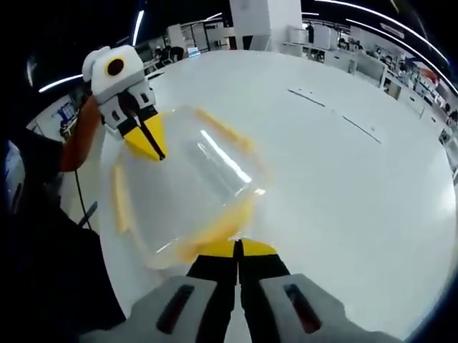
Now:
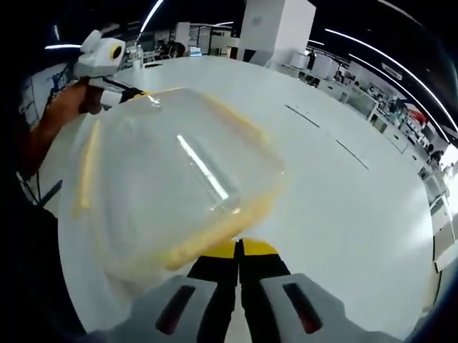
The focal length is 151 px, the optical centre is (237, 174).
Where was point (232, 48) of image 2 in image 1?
[229, 38]
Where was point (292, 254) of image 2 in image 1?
[295, 241]
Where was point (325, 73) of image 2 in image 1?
[328, 43]
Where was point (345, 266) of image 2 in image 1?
[351, 250]
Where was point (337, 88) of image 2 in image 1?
[343, 57]
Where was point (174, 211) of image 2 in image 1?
[193, 214]
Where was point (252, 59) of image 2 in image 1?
[252, 45]
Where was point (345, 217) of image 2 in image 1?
[352, 200]
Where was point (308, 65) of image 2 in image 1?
[309, 38]
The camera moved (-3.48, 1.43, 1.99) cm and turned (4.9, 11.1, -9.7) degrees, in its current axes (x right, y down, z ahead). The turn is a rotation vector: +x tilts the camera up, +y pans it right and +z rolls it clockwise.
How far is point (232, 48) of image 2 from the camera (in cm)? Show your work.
Match in image 1: (229, 38)
Lens distortion: too large to triangulate
Estimated depth ~ 297.0 cm
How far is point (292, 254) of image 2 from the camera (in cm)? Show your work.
Match in image 1: (295, 241)
Lens distortion: too large to triangulate
Estimated depth ~ 13.3 cm
